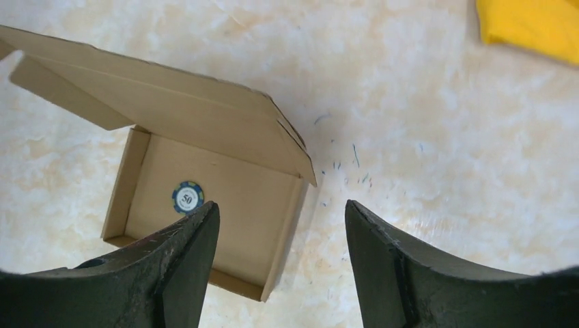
For the round blue-and-white chip at (188, 195) to switch to the other side of the gripper, must it move right or left in the camera's view?
Right.

Of the two sideways gaps around the yellow cloth at (535, 24), is the gap to the left border the larger one?
Yes.

If the image were rotated by four quarter turns, would the yellow cloth at (535, 24) sit on the left or right?
Right.

